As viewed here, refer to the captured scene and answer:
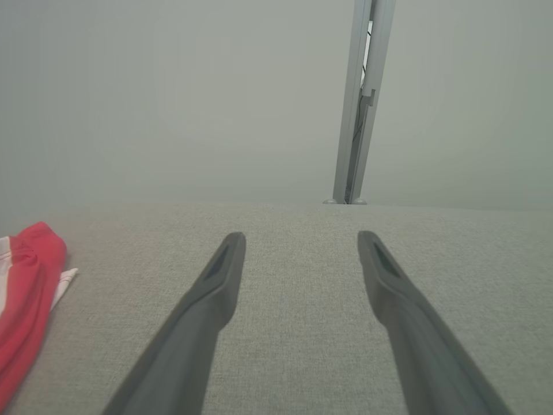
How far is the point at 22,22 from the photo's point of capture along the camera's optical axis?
1.875 feet

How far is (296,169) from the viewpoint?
67.1cm

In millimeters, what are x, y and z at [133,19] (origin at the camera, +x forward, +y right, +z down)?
(556, -264, -349)

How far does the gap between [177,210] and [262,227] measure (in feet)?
0.429

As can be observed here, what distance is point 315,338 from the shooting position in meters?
0.197

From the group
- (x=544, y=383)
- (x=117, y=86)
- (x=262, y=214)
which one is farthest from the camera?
(x=117, y=86)

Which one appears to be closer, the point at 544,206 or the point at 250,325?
the point at 250,325

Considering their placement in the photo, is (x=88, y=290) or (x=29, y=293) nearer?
(x=29, y=293)

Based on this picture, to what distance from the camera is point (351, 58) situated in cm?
55.4

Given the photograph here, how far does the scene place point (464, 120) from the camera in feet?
1.932

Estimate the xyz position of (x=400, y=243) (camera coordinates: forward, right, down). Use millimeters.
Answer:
(303, 138, 40)

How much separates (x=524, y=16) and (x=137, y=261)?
2.511ft

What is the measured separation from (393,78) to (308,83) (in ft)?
0.575

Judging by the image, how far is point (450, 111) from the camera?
1.914 ft

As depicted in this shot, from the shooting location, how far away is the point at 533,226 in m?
0.345

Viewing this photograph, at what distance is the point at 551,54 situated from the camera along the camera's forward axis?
509mm

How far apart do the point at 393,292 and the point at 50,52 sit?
779 mm

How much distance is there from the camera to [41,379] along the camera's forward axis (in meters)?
0.181

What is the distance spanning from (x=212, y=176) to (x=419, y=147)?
0.488 meters

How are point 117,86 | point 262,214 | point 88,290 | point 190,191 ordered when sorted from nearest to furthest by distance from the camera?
1. point 88,290
2. point 262,214
3. point 117,86
4. point 190,191

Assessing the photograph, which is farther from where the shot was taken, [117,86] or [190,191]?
[190,191]

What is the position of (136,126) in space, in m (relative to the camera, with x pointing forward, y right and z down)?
(0.654, -0.303, -0.176)

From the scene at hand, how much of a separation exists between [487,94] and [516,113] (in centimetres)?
8.7
